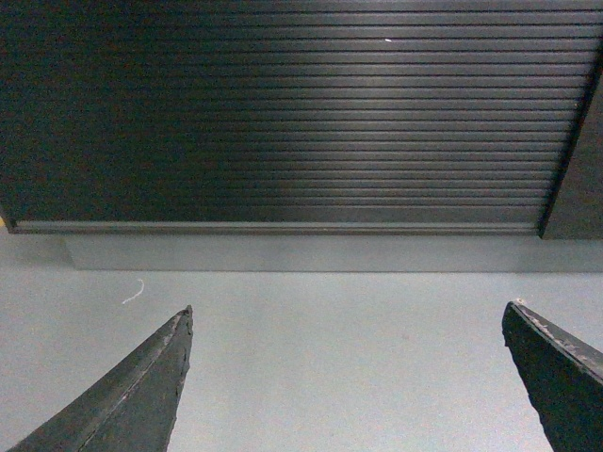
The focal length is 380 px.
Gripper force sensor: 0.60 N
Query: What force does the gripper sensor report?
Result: 0.60 N
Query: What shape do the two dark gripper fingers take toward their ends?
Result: Tapered, wedge-like
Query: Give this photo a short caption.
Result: Gripper facing a dark ribbed panel
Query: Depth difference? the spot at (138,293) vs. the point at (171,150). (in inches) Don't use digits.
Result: seven inches
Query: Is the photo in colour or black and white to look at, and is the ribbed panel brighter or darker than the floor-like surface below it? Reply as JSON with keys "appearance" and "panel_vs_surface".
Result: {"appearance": "mostly grey, with very little colour", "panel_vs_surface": "darker"}
